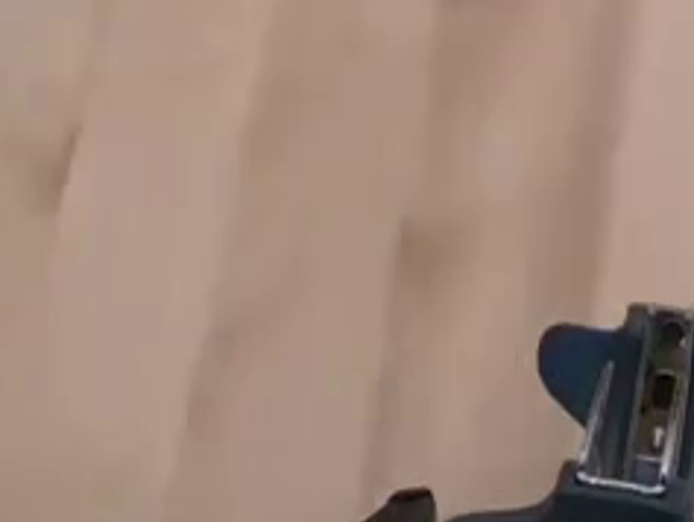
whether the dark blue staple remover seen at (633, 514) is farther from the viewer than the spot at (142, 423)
No.
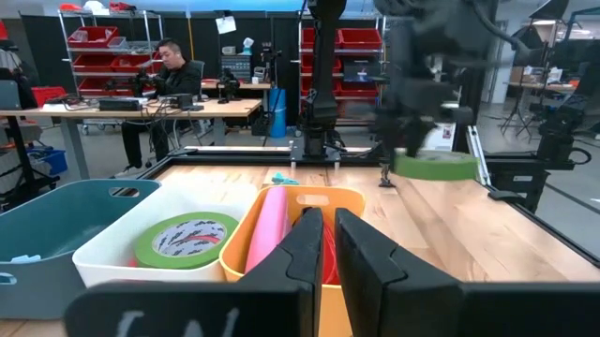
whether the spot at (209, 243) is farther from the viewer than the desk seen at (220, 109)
No.
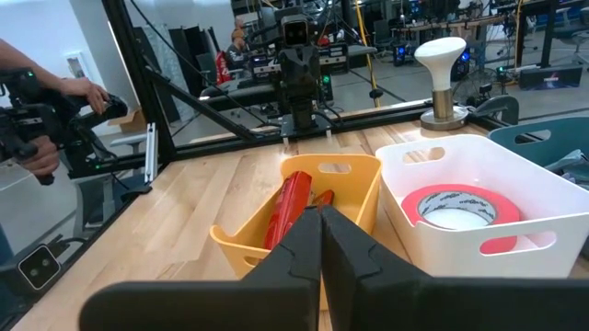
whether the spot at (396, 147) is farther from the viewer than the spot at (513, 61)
No.
